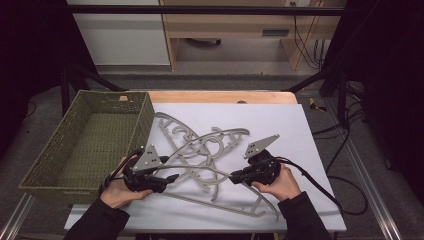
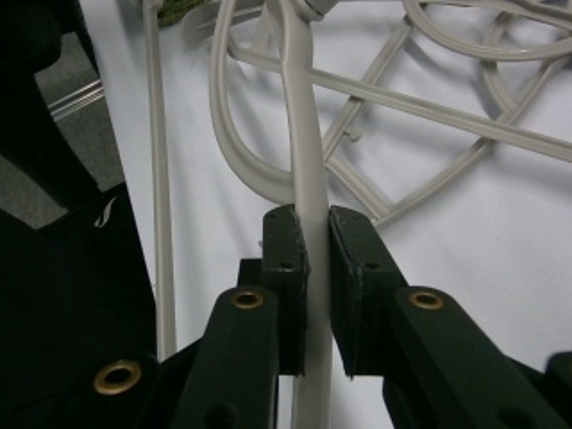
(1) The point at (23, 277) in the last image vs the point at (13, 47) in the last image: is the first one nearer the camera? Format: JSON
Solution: {"estimate": true}
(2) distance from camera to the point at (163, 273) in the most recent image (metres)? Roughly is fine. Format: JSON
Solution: {"estimate_m": 0.24}
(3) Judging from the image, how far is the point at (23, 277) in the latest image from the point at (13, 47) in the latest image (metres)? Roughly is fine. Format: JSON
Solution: {"estimate_m": 0.20}
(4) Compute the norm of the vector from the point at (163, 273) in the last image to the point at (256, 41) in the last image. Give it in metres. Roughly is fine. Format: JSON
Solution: {"estimate_m": 0.19}
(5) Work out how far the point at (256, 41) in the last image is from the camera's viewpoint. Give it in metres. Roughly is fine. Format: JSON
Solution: {"estimate_m": 0.30}
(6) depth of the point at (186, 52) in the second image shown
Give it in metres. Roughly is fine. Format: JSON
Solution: {"estimate_m": 0.33}
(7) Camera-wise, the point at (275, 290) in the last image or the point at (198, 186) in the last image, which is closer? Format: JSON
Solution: {"estimate": "point at (275, 290) in the last image"}
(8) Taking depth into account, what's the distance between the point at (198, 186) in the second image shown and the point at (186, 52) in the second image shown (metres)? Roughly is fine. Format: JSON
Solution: {"estimate_m": 0.14}
